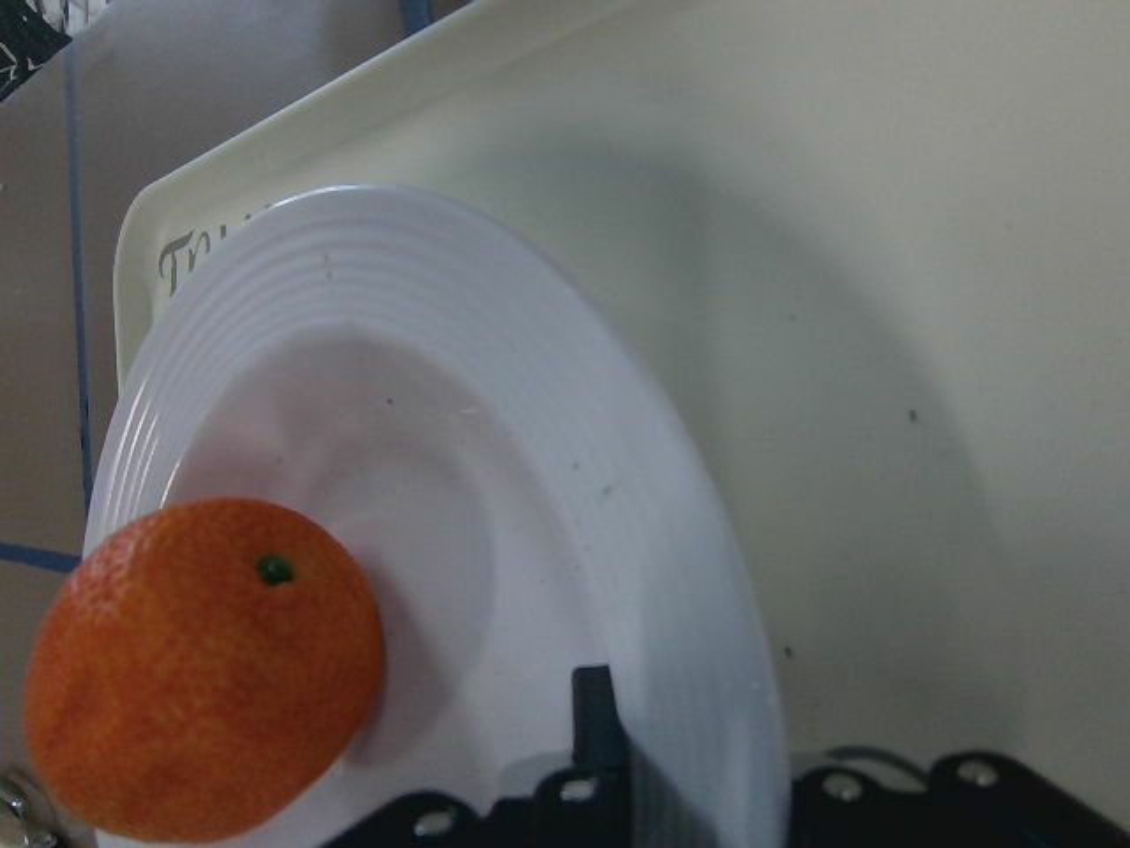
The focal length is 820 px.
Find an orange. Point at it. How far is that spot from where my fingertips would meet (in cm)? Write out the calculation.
Where the fingertips would meet: at (629, 719), depth ≈ 16.0 cm
Orange: at (205, 666), depth ≈ 16.4 cm
Forward = object depth - fingertip depth = 16.4 - 16.0 = 0.4 cm
Right of the fingertips ≈ -8.4 cm
Down from the fingertips ≈ -0.9 cm
Distance = √(forward² + right² + down²) = √(0.4² + (-8.4)² + (-0.9)²) = 8.5 cm
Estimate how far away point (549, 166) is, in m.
0.188
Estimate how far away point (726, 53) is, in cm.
15.9
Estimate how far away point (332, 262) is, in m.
0.169
